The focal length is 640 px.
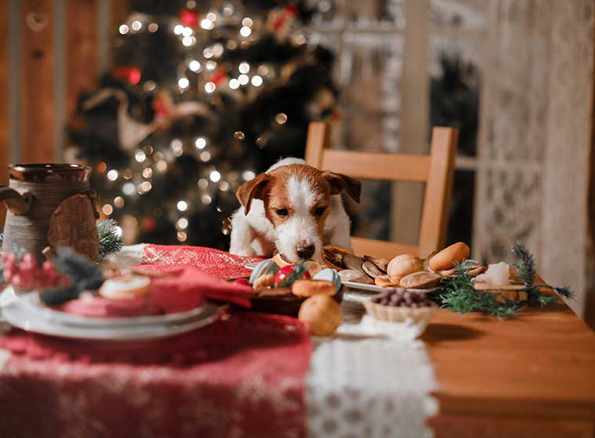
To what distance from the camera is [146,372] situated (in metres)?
0.67

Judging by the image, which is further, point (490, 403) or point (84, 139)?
point (84, 139)

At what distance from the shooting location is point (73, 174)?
0.99 meters

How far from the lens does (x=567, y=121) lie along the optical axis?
2941 mm

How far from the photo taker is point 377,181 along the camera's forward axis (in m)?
3.44

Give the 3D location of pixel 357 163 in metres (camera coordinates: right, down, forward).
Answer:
(0.17, -0.16, 1.81)

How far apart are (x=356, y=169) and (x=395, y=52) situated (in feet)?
5.79

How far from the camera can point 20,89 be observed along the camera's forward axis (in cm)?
348

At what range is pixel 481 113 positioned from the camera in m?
3.31

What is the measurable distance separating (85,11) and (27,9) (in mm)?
319

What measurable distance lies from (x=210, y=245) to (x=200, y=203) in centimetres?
19

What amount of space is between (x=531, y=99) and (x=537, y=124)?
5.1 inches

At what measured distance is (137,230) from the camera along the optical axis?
119 inches

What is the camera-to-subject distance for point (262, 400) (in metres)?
0.66

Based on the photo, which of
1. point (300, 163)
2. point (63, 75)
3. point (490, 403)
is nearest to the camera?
point (490, 403)

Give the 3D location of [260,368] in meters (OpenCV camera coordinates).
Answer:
(-0.04, 0.16, 0.69)

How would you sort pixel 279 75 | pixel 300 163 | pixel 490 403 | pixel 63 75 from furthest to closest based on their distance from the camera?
pixel 63 75 > pixel 279 75 > pixel 300 163 > pixel 490 403

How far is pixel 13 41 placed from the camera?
11.2 feet

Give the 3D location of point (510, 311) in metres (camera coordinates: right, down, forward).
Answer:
(0.31, 0.13, 0.92)

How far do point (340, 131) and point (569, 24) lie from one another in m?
1.21

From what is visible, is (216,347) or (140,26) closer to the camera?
(216,347)

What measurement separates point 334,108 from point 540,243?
1274 millimetres
